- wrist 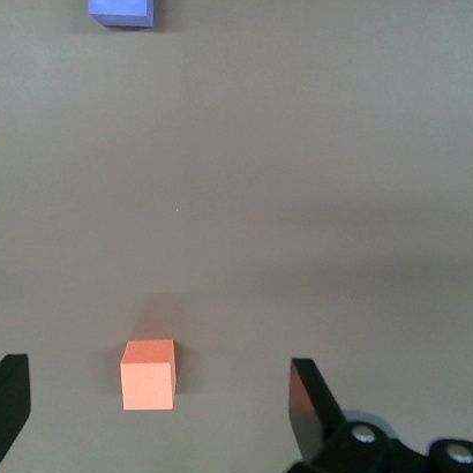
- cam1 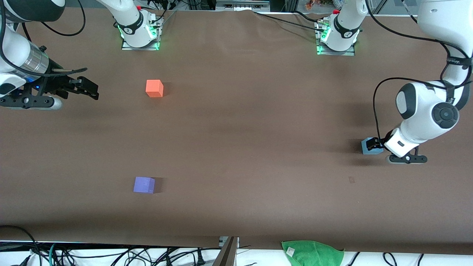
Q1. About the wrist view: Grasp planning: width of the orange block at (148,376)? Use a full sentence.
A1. Measured across, the orange block at (148,376) comes to 2.7in.

